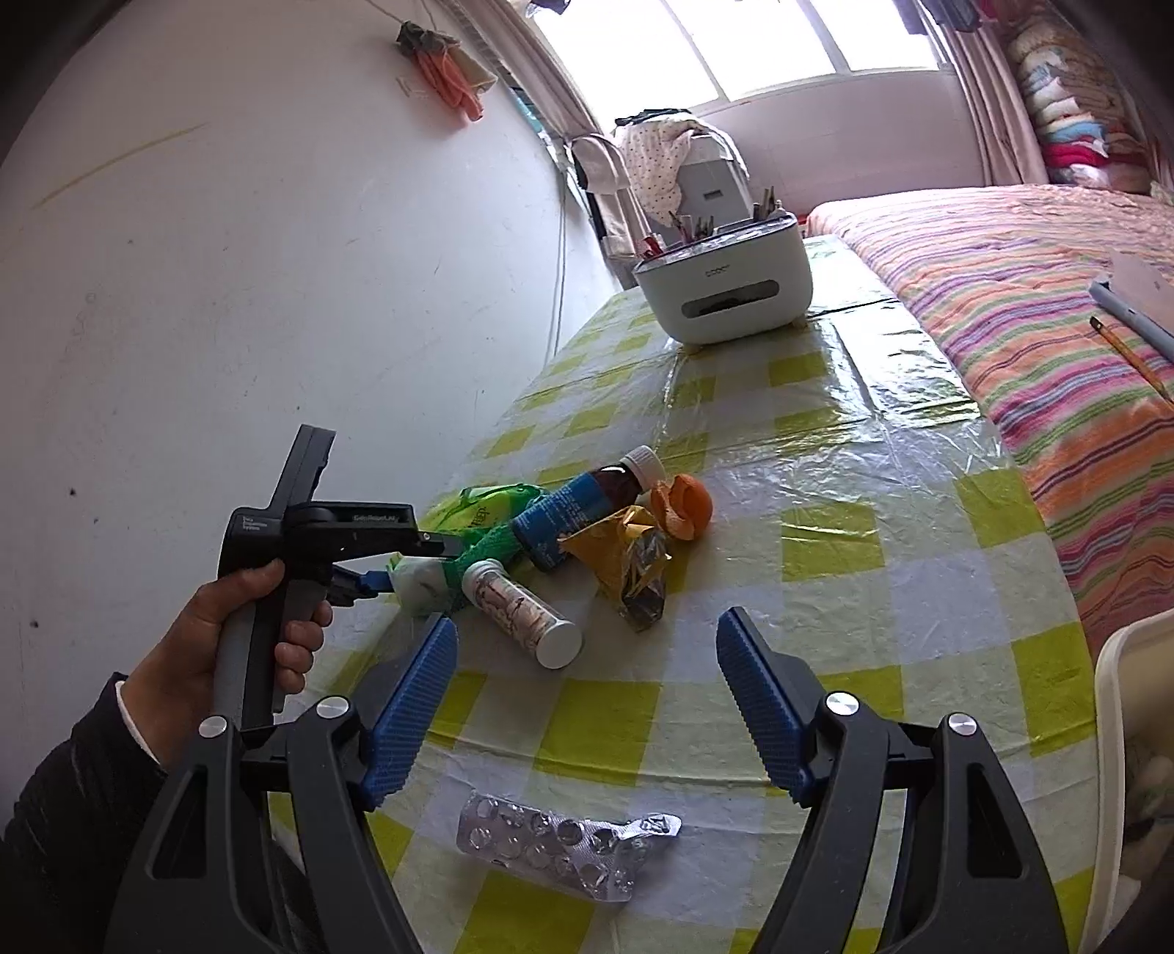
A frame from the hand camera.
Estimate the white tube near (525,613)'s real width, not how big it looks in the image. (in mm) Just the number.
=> 28
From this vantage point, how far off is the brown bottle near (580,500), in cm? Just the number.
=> 29.7
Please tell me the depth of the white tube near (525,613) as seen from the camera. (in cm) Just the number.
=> 24.4
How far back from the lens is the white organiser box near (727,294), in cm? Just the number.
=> 43.4
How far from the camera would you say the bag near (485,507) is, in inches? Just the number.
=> 14.6
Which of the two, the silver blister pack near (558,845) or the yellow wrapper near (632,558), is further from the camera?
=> yellow wrapper
